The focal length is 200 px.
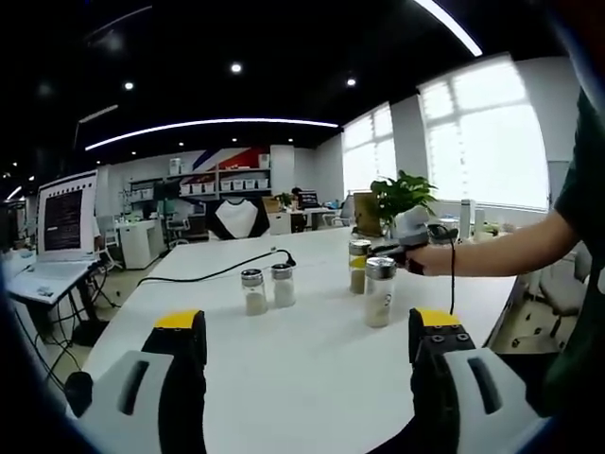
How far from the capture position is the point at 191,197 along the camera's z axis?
14.653 ft

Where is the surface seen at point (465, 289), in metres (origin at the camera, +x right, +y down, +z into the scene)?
(0.399, 0.166, 0.370)

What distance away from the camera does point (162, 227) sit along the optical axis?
3.407 metres

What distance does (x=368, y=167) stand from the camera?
3.666 metres

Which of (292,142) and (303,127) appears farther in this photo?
(292,142)

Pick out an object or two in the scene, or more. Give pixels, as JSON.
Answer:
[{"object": "black cable", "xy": [199, 279]}]

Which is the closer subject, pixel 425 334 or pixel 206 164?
pixel 425 334

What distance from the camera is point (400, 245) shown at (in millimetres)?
371

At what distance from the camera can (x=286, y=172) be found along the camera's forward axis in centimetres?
532.1

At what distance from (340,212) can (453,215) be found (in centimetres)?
177.7

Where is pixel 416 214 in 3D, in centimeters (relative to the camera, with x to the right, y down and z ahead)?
(20.2, -2.0, 33.6)

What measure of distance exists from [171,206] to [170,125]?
1.564 metres

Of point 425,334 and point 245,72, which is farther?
point 245,72

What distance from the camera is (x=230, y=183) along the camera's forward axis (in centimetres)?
476.3

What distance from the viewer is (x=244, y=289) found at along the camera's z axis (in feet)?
1.200

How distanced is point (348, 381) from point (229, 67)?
3.354 metres

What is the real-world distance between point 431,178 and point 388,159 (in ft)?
3.300

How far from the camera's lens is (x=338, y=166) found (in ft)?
15.216
